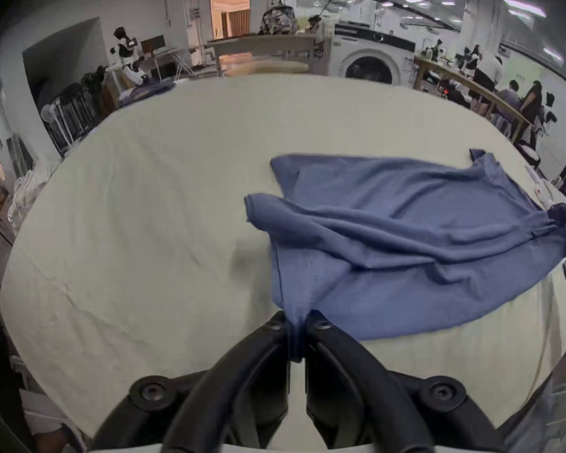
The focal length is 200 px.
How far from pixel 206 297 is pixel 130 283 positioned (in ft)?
0.367

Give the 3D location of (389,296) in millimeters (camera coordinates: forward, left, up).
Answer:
(161, -99, -66)

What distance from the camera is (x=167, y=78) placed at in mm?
3466

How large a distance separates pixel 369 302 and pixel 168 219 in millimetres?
268

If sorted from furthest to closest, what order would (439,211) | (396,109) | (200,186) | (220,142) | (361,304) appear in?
1. (396,109)
2. (220,142)
3. (200,186)
4. (439,211)
5. (361,304)

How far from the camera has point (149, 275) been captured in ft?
0.677

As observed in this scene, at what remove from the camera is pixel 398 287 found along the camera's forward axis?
0.540ft

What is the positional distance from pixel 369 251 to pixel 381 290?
4.2 cm

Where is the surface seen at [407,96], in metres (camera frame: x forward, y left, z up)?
(0.607, -0.520, 0.556)

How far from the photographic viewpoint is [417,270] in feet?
0.564

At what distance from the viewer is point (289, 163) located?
0.306m

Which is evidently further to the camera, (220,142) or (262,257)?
(220,142)

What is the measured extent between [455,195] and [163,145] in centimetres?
55.6

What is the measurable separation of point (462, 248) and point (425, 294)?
8.8 cm

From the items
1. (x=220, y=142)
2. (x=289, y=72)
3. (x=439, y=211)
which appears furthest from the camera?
(x=289, y=72)

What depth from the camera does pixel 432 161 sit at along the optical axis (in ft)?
1.086

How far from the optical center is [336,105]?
0.470 m

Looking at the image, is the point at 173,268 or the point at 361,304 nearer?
the point at 361,304

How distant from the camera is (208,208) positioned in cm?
26.2

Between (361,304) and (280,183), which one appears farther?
(280,183)

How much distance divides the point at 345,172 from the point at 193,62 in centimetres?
622.1

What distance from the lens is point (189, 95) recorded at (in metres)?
0.566

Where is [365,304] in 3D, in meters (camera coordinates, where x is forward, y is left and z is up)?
(0.160, -0.073, -0.070)
